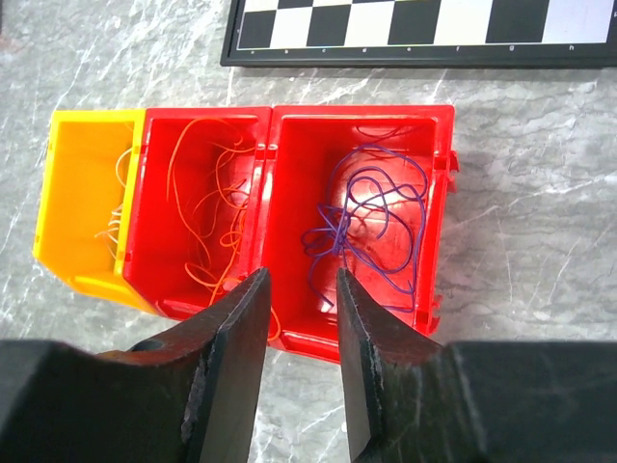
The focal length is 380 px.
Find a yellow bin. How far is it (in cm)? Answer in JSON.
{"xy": [94, 145], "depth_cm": 38.7}
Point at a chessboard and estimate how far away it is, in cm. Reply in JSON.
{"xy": [271, 33], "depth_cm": 33.7}
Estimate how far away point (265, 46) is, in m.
0.339
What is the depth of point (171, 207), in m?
0.334
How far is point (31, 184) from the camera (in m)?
0.492
